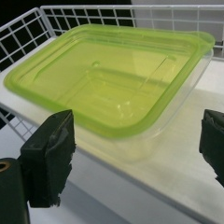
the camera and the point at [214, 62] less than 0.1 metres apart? nope
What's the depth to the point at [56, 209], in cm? Approximately 35.5 centimetres.
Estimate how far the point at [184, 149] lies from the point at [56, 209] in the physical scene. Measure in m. About 0.295 metres, straight-line.
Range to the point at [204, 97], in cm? Its depth is about 17.4 centimetres.
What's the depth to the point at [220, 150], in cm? I'd estimate 8.1 centimetres.
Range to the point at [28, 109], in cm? About 22.8 centimetres.
